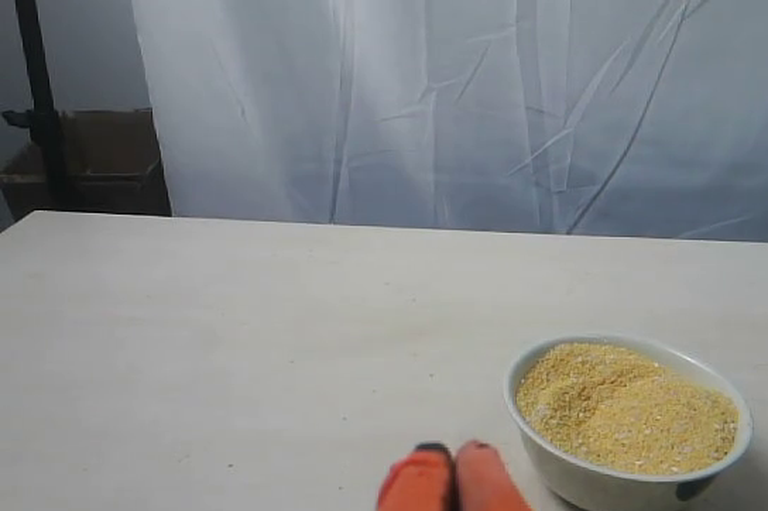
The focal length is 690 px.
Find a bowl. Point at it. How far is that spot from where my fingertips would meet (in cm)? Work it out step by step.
Where the fingertips would meet: at (459, 492), depth ~ 12.0 cm
Bowl: at (610, 493), depth ~ 32.5 cm
Forward = object depth - fingertip depth = 32.5 - 12.0 = 20.5 cm
Right of the fingertips ~ 7.3 cm
Down from the fingertips ~ 5.5 cm
Straight-line distance = sqrt(forward**2 + right**2 + down**2) = sqrt(20.5**2 + 7.3**2 + 5.5**2) = 22.4 cm
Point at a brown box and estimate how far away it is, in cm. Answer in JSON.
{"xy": [110, 147], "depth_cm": 94.1}
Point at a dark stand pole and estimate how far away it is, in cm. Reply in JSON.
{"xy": [43, 120], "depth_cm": 74.8}
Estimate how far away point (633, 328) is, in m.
0.530
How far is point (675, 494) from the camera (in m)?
0.321
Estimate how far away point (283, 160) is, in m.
0.788
